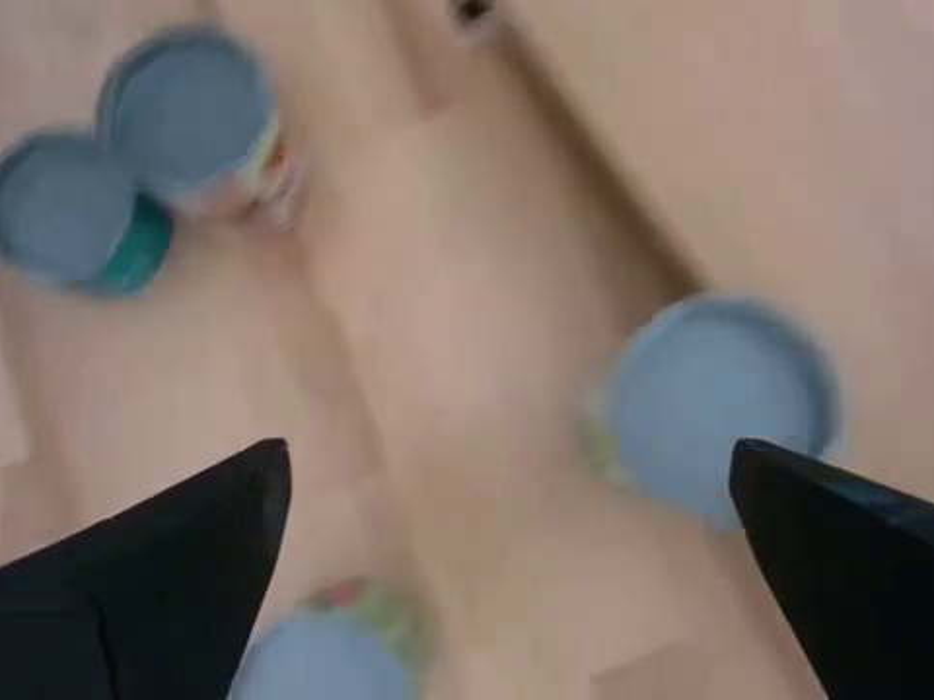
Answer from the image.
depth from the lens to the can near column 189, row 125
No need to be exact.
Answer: 23 centimeters
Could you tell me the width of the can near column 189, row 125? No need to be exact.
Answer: 6 centimeters
